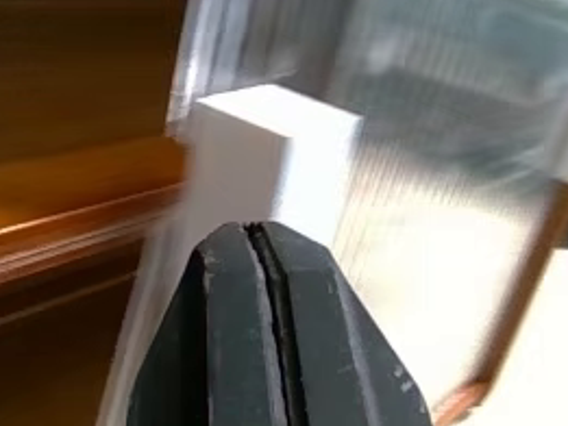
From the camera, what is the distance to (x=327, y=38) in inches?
6.41

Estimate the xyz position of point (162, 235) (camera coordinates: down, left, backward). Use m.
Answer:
(0.004, 0.020, -0.140)

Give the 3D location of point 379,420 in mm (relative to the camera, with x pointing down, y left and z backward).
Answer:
(18, -8, -74)

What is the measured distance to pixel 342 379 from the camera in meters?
0.075

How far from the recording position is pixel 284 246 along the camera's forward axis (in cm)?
9.5

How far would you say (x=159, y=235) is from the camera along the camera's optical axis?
14.0 centimetres

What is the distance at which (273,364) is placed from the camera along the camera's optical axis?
7.6 cm

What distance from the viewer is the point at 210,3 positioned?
133 mm

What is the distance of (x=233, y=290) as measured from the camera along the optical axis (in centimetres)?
8.4

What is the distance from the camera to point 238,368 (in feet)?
0.246

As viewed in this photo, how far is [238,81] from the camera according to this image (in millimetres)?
153
